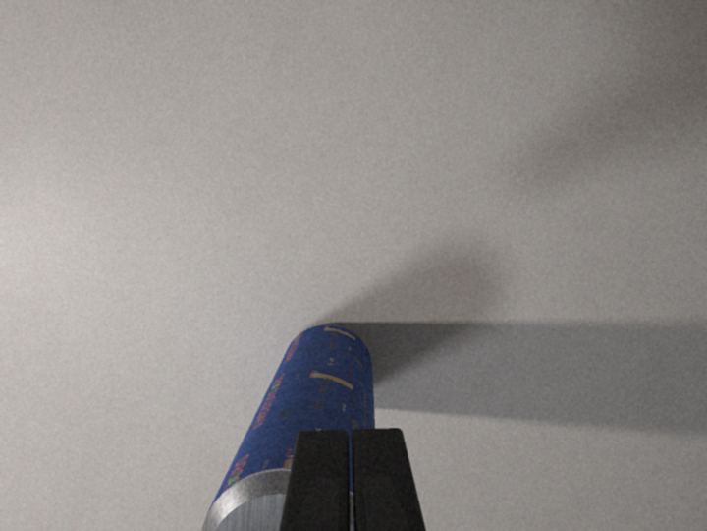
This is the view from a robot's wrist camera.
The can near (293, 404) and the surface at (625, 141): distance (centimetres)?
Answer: 21.8cm
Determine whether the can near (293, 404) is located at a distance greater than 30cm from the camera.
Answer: no
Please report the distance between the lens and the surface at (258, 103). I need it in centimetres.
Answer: 22.0cm
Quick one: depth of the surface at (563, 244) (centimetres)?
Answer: 22.9cm
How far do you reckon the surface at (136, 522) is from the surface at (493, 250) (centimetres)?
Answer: 29.1cm
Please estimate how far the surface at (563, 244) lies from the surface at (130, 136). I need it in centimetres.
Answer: 25.1cm
